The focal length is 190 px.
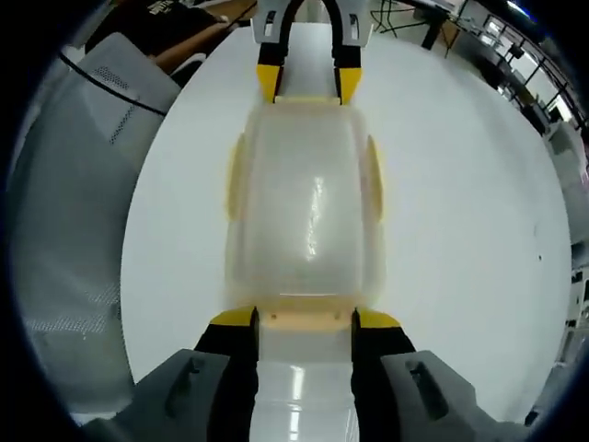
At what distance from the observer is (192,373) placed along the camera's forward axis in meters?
0.044

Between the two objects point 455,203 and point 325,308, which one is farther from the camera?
point 455,203

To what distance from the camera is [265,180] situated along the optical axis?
14.9 cm

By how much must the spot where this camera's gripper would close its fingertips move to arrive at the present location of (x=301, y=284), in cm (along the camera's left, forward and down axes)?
(1.1, 0.2, -1.4)

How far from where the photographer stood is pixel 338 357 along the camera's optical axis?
117 millimetres

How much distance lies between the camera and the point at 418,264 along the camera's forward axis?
134 millimetres

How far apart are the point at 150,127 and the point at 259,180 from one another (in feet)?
0.602

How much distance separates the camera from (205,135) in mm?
163

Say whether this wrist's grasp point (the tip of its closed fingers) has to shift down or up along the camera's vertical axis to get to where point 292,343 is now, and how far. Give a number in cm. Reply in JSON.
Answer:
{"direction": "down", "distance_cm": 2.9}

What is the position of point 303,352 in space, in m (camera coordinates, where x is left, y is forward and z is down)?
(-0.001, 0.119, 0.092)

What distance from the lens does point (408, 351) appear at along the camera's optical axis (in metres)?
0.058

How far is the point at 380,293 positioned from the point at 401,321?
0.032m

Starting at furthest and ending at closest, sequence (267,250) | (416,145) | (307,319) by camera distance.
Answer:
(416,145) → (267,250) → (307,319)

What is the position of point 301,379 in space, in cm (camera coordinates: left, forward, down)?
(0.0, 11.3, 11.7)

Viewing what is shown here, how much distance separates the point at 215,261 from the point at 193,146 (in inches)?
4.53

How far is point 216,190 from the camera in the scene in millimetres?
148

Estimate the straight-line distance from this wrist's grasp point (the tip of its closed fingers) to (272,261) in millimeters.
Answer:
43

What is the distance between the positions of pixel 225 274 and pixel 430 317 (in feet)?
0.548

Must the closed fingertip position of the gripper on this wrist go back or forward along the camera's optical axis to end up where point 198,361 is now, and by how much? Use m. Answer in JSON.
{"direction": "back", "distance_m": 0.077}

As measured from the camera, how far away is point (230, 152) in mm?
157

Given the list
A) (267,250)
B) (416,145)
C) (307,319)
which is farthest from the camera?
(416,145)

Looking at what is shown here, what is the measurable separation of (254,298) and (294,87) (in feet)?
0.696

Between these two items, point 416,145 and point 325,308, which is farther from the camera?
point 416,145

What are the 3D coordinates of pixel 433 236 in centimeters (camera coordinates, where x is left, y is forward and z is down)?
(-11.2, 13.9, 1.0)

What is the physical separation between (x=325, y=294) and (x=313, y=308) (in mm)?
13

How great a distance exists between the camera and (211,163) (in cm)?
15.4

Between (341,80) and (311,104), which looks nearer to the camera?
(341,80)
